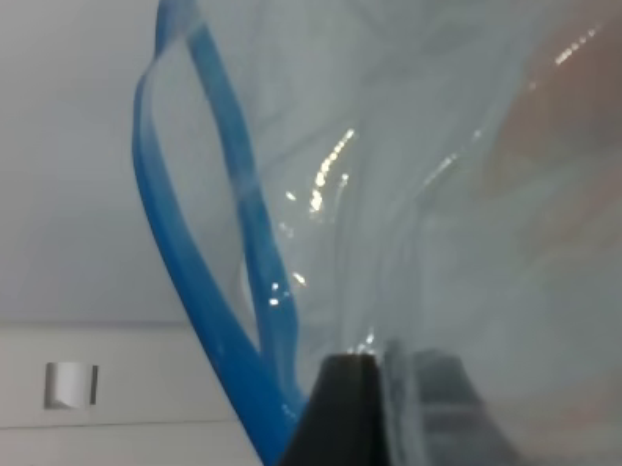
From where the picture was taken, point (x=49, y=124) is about 727 millimeters away.
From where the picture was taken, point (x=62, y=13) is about 693 millimeters away.
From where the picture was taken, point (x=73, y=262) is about 785 millimeters away.
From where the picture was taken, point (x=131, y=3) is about 706 millimeters away.
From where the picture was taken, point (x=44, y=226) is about 763 millimeters away.
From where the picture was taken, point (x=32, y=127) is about 725 millimeters away.
